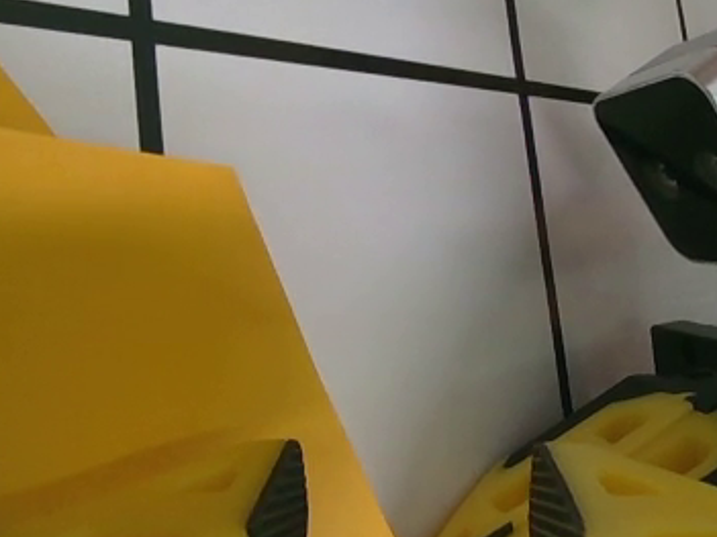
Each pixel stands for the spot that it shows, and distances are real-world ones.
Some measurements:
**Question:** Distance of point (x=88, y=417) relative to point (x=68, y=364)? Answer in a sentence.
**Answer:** It comes to 7 mm.

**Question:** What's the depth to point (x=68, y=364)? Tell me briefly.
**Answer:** Approximately 102 mm.

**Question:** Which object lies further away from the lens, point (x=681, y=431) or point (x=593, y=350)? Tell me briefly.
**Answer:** Point (x=593, y=350), by depth.

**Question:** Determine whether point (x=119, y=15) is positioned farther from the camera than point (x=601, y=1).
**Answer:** No

